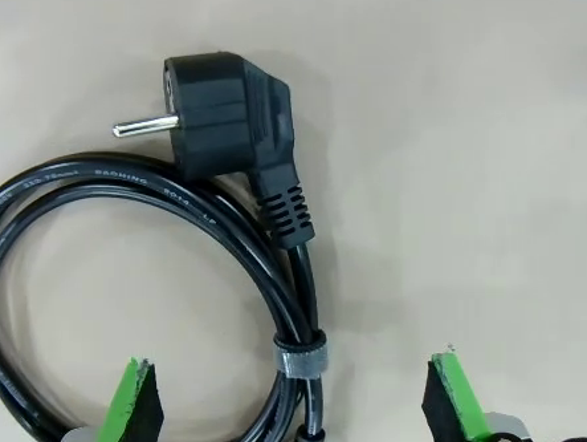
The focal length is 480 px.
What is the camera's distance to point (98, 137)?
0.160 meters

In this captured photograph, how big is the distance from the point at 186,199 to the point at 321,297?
62mm

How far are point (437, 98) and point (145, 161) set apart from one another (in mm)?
100

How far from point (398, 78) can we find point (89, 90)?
0.351 feet

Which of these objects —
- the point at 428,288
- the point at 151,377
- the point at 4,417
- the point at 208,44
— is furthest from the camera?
the point at 4,417

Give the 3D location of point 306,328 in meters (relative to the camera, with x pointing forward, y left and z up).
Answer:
(0.158, -0.004, -0.036)

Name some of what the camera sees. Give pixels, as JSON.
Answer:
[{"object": "coiled power cable", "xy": [220, 117]}]

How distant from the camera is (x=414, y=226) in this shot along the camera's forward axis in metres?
0.167

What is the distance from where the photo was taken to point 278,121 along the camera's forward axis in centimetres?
13.9

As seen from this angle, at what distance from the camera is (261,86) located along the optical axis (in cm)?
13.4

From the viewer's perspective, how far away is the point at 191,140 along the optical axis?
0.431ft

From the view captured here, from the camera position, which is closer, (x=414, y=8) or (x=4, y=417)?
(x=414, y=8)

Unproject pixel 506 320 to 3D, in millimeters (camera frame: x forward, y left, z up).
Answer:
(177, -86, -39)

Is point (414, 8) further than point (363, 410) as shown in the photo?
No

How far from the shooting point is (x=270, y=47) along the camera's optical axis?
15.2cm

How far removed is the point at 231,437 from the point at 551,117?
184 millimetres

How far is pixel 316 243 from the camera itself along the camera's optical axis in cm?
16.9

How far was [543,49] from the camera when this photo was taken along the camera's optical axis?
5.85 inches
